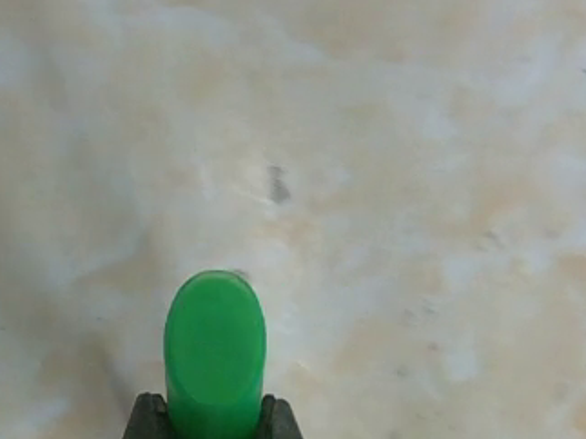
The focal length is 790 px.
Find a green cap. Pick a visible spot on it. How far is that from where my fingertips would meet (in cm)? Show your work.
Where the fingertips would meet: pixel (221, 418), depth ≈ 14.9 cm
Green cap: pixel (216, 329), depth ≈ 11.8 cm
Forward = object depth - fingertip depth = 11.8 - 14.9 = -3.1 cm
Right of the fingertips ≈ -0.1 cm
Down from the fingertips ≈ -1.7 cm
Total distance = sqrt(forward^2 + right^2 + down^2) = sqrt((-3.1)^2 + (-0.1)^2 + (-1.7)^2) = 3.5 cm
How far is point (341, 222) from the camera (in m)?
0.207
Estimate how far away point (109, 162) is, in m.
0.184
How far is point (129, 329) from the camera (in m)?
0.193
